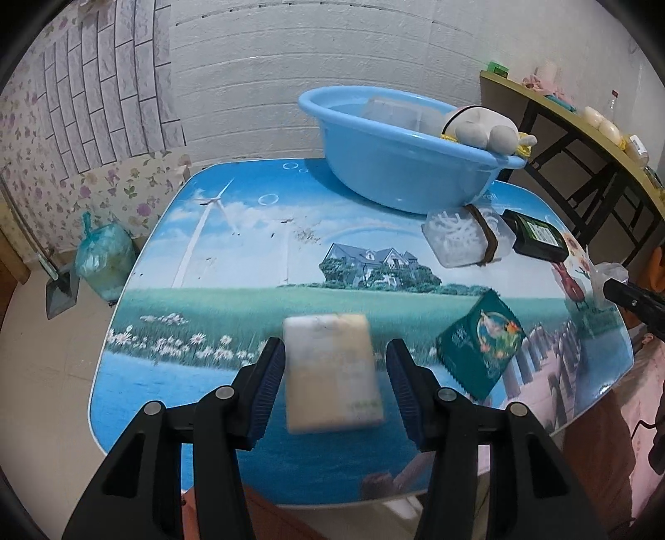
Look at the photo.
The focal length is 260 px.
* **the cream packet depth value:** 4.0 inches
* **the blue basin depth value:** 7.8 inches
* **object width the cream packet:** 1.6 inches
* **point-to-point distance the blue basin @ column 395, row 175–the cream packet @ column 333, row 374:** 6.6 inches
